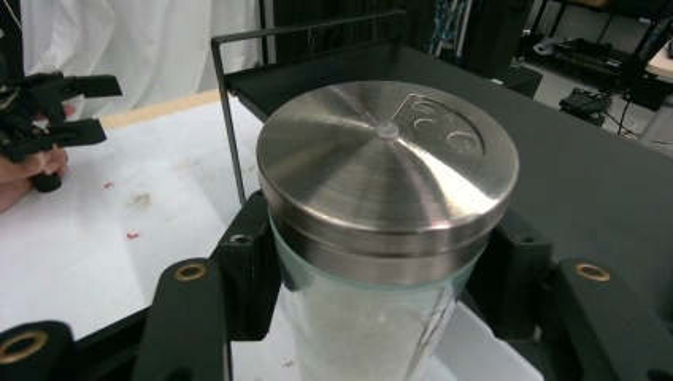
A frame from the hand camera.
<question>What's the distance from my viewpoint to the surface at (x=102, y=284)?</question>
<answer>About 12 in from the camera.</answer>
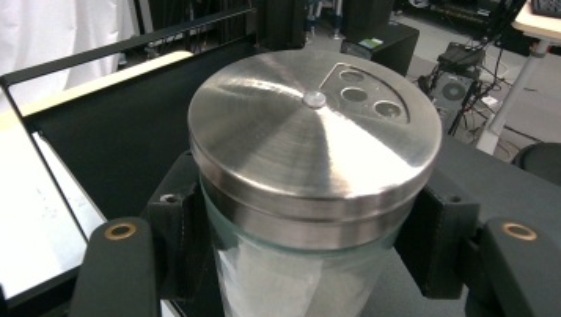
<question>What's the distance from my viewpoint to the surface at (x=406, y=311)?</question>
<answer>About 6 in from the camera.</answer>
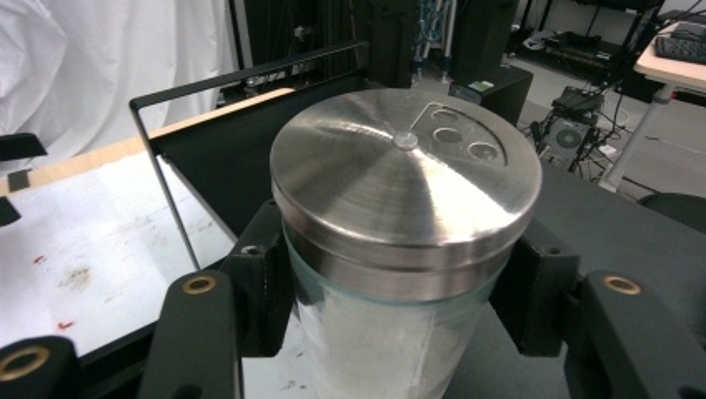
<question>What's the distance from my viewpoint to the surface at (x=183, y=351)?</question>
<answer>About 2 in from the camera.</answer>
